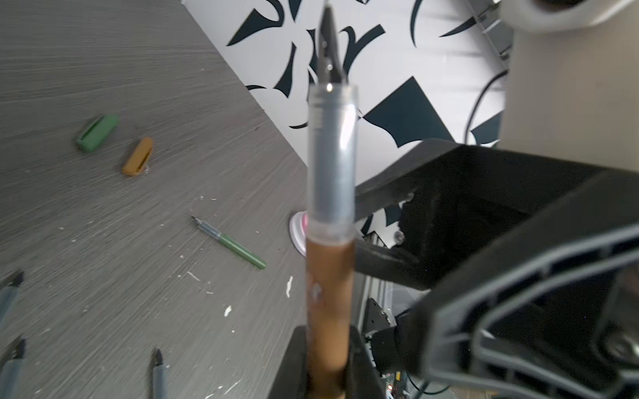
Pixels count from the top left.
**Estimate the distance between the camera and point 454,44. Reply in plain English.**
The depth is 51.2 cm.

**What's the distance between point 418,113 and point 607,388? Reply in plain English.**
About 57.6 cm, straight-line.

**How far back from the lens is point 114,343? Reply in plain English.**
Point 114,343 sits about 23.9 cm away.

**From where this photo was taken, how far away is point 447,134? Reply in plain English.**
It's roughly 58.4 cm from the lens.

**Is point 418,113 less than 20 cm out from the lens? (Y/N)**
N

**Give me the depth of point 607,388. Reply in plain English.**
It's roughly 7.1 cm from the lens.

**depth from camera for point 212,304
Reply in plain English.**
31.7 cm.

**How far from point 447,134 is point 133,201? Reply in plain English.**
Just about 58.3 cm.

